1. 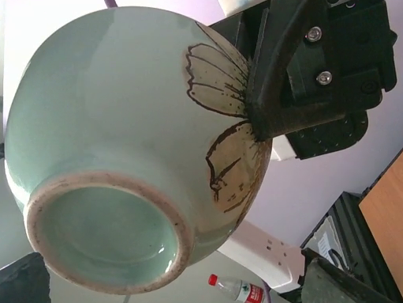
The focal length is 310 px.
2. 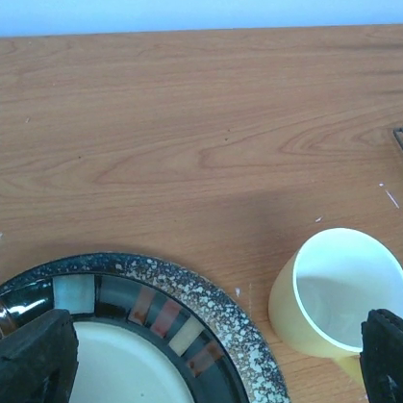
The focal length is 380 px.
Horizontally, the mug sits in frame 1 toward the left.
